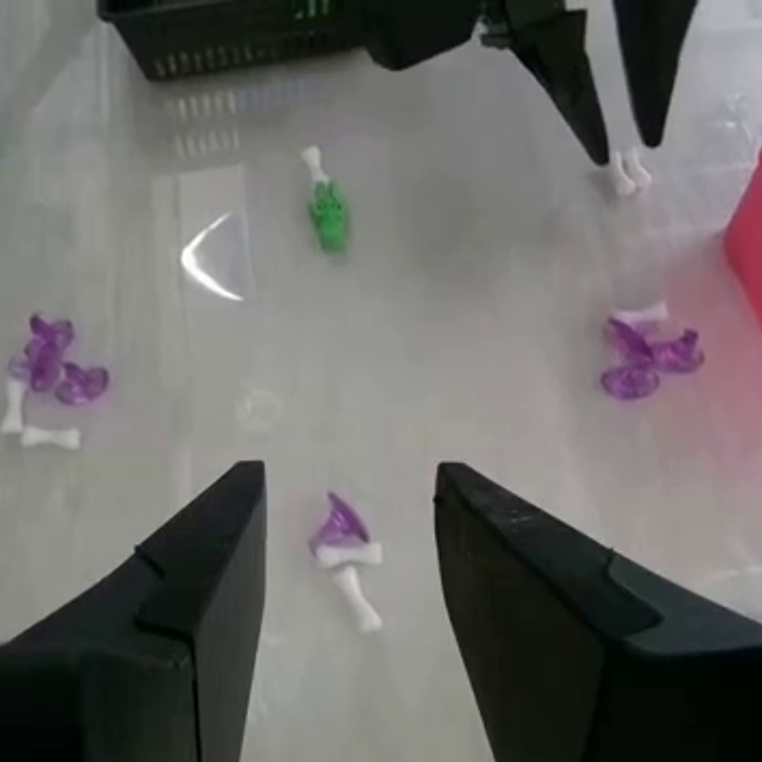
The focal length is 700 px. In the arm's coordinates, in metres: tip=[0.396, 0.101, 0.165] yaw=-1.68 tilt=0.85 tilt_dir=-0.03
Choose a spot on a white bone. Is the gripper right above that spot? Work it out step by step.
White bone: pixel (349, 582)
Where the gripper would land: (373, 647)
Error right in the image: about -0.007 m
Error up in the image: about 0.022 m
Image right, in the arm's axes = (cos(yaw), sin(yaw)) = (cos(-1.68), sin(-1.68)) = (-0.109, -0.994)
Image up, in the arm's axes = (-sin(yaw), cos(yaw)) = (0.994, -0.109)
Move = error right * image right + error up * image up = -0.007 * (-0.109, -0.994) + 0.022 * (0.994, -0.109) = (0.023, 0.005) m
Target = tip + move = (0.396, 0.101) + (0.023, 0.005) = (0.419, 0.106) m
Length of the move = sqrt(0.023^2 + 0.005^2) = 0.024 m
Lined up (within 0.02 m)? 0.024 >= 0.02, so no
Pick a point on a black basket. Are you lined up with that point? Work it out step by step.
Black basket: pixel (190, 35)
Where the gripper would land: (373, 647)
Error right in the image: about -0.078 m
Error up in the image: about 0.290 m
Image right, in the arm's axes = (cos(yaw), sin(yaw)) = (cos(-1.68), sin(-1.68)) = (-0.109, -0.994)
Image up, in the arm's axes = (-sin(yaw), cos(yaw)) = (0.994, -0.109)
Move = error right * image right + error up * image up = -0.078 * (-0.109, -0.994) + 0.290 * (0.994, -0.109) = (0.297, 0.046) m
Target = tip + move = (0.396, 0.101) + (0.297, 0.046) = (0.693, 0.147) m
Length of the move = sqrt(0.297^2 + 0.046^2) = 0.301 m
Lined up (within 0.02 m)? 0.301 >= 0.02, so no
